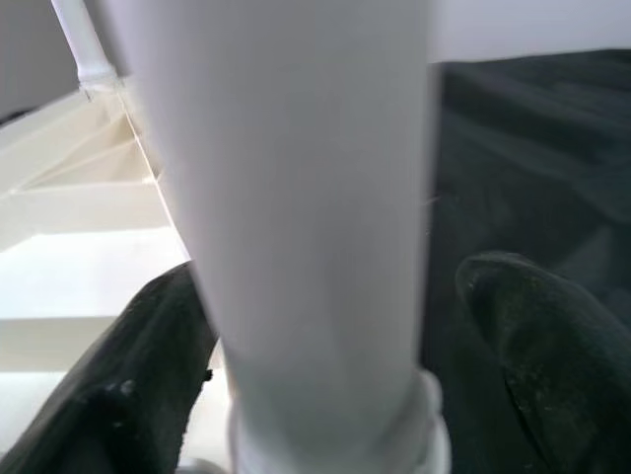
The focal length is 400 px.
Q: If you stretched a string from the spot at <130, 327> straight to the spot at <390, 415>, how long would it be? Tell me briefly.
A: Just about 49 millimetres.
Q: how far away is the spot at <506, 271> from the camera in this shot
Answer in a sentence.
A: That's 82 millimetres.
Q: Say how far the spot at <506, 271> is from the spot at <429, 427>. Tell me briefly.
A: Roughly 39 millimetres in a straight line.
